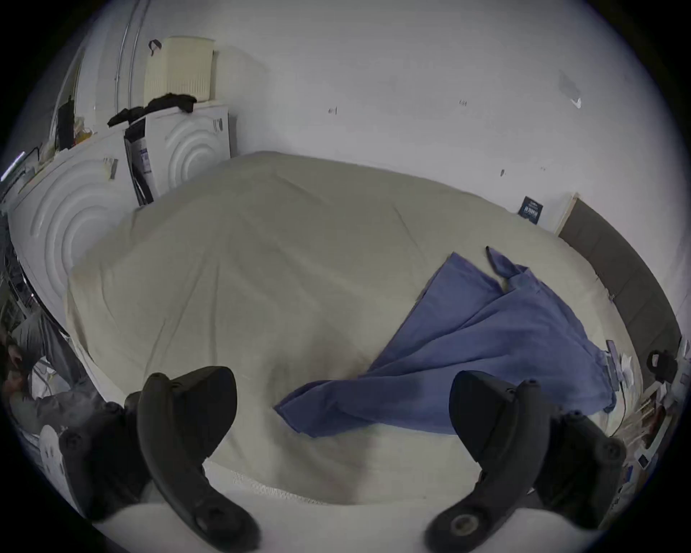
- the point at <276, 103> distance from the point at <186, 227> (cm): 96.6
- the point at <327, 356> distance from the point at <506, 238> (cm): 69.8
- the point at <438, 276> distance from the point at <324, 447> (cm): 32.2
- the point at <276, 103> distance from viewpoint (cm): 82.6
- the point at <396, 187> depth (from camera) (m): 0.715
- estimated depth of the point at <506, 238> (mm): 555
